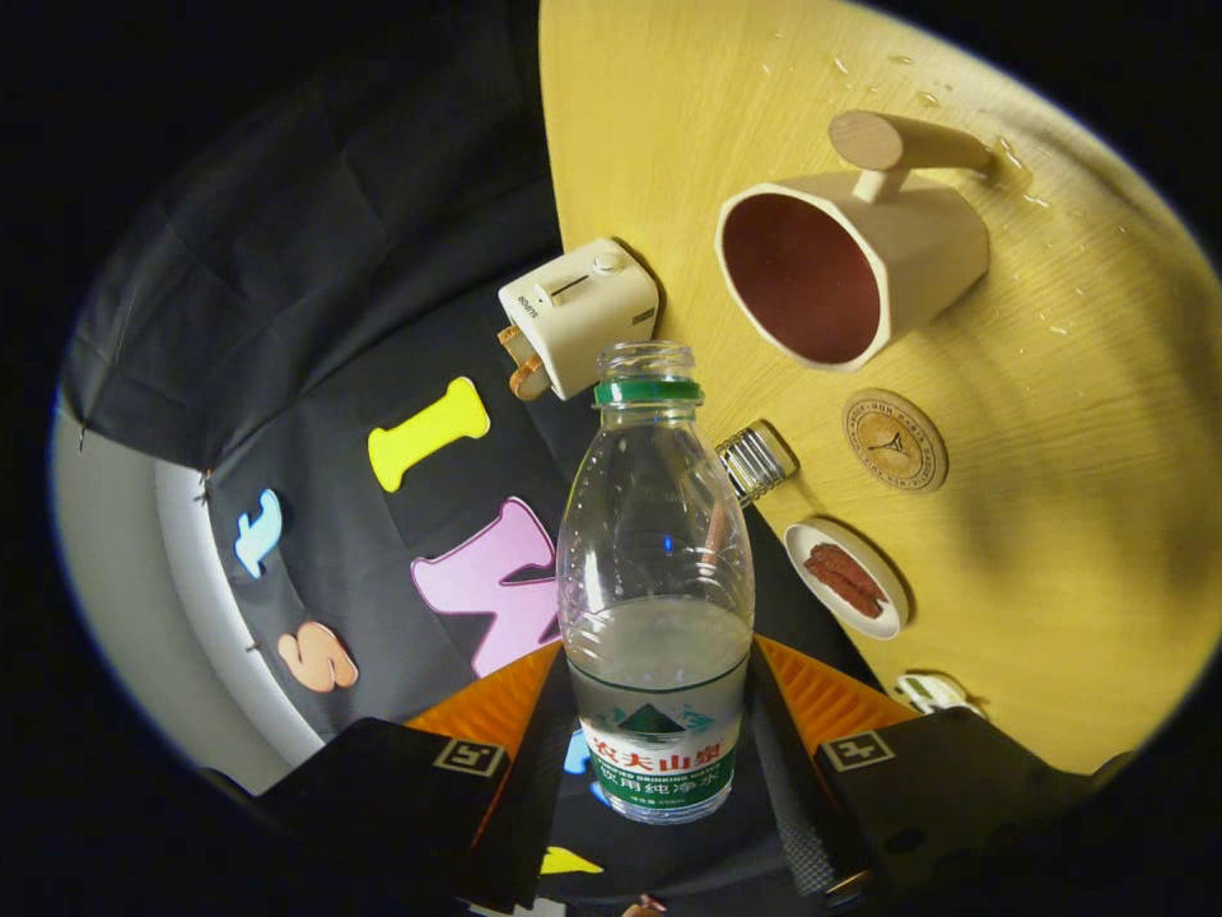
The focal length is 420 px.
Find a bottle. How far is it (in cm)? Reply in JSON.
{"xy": [657, 577], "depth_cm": 10.3}
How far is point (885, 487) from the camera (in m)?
0.331
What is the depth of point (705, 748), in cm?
10.3
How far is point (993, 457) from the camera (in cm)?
19.8
